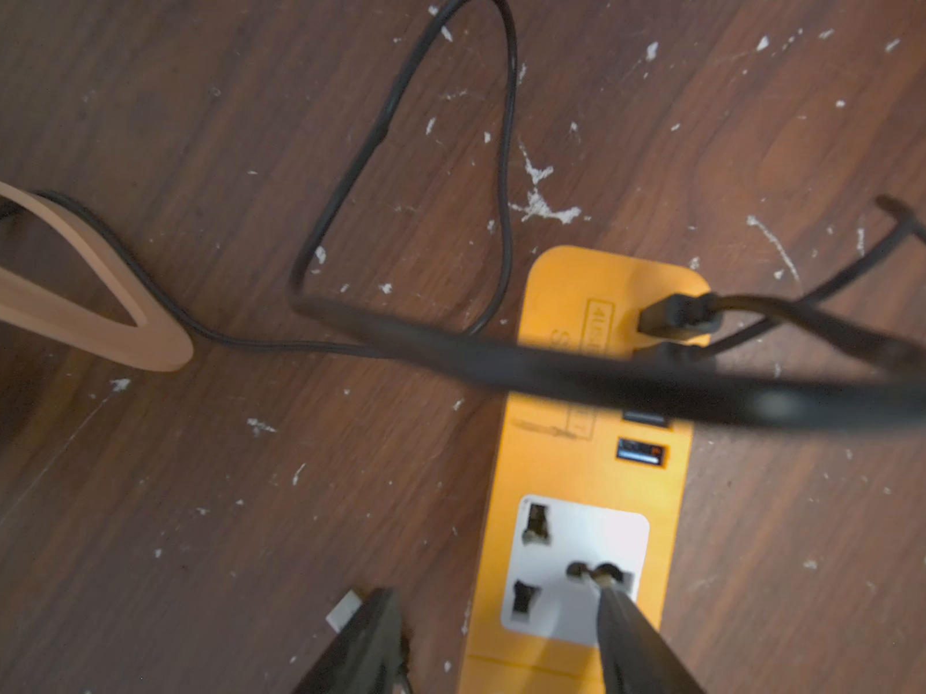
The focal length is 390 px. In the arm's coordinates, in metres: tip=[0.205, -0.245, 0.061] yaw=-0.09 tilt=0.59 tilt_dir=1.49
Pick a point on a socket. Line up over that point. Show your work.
Socket: pixel (550, 596)
Going straight down, the gripper lands at: (494, 572)
Gap right in the image ≈ 0.014 m
Gap up in the image ≈ -0.005 m
Image right, in the arm's axes = (cos(yaw), sin(yaw)) = (cos(-0.09), sin(-0.09)) = (0.996, -0.090)
Image up, in the arm's axes = (-sin(yaw), cos(yaw)) = (0.090, 0.996)
Move = gap right × image right + gap up × image up = 0.014 × (0.996, -0.090) + (-0.005) × (0.090, 0.996) = (0.013, -0.006) m
Goal = tip + move = (0.205, -0.245) + (0.013, -0.006) = (0.218, -0.251) m
Length of the move = √(0.013² + (-0.006)²) = 0.014 m
Already lined up (within 0.02 m)? 0.014 < 0.02, so yes
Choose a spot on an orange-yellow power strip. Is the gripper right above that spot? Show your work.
Orange-yellow power strip: pixel (589, 468)
Going straight down, the gripper lands at: (494, 572)
Gap right in the image ≈ 0.026 m
Gap up in the image ≈ 0.025 m
Image right, in the arm's axes = (cos(yaw), sin(yaw)) = (cos(-0.09), sin(-0.09)) = (0.996, -0.090)
Image up, in the arm's axes = (-sin(yaw), cos(yaw)) = (0.090, 0.996)
Move = gap right × image right + gap up × image up = 0.026 × (0.996, -0.090) + 0.025 × (0.090, 0.996) = (0.028, 0.023) m
Goal = tip + move = (0.205, -0.245) + (0.028, 0.023) = (0.233, -0.222) m
Length of the move = √(0.028² + 0.023²) = 0.036 m
Lined up (within 0.02 m)? 0.036 ≥ 0.02, so no
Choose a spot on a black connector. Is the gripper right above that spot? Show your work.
Black connector: pixel (682, 316)
Going straight down, the gripper lands at: (494, 572)
Gap right in the image ≈ 0.044 m
Gap up in the image ≈ 0.060 m
Image right, in the arm's axes = (cos(yaw), sin(yaw)) = (cos(-0.09), sin(-0.09)) = (0.996, -0.090)
Image up, in the arm's axes = (-sin(yaw), cos(yaw)) = (0.090, 0.996)
Move = gap right × image right + gap up × image up = 0.044 × (0.996, -0.090) + 0.060 × (0.090, 0.996) = (0.049, 0.056) m
Goal = tip + move = (0.205, -0.245) + (0.049, 0.056) = (0.254, -0.189) m
Length of the move = √(0.049² + 0.056²) = 0.074 m
Lined up (within 0.02 m)? 0.074 ≥ 0.02, so no
